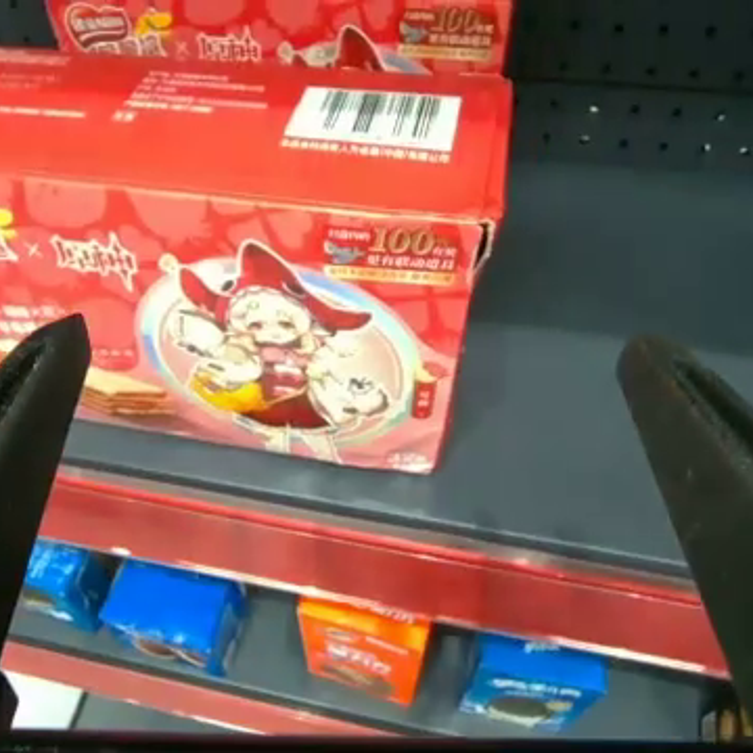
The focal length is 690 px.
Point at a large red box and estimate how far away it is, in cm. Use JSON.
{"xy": [241, 208], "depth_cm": 21.3}
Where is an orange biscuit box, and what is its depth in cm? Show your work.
Position in the image: (367, 641)
Edges: (302, 632), (422, 662)
Size in pixels = sqrt((422 - 302)^2 + (662 - 632)^2) = 124 px
Physical size ≈ 10.0 cm
Depth = focal length * physical size / size in pixels = 690 * 10.0 / 124 = 55.6 cm
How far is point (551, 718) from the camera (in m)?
0.61
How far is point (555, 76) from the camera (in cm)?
42.9
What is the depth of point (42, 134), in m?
0.24
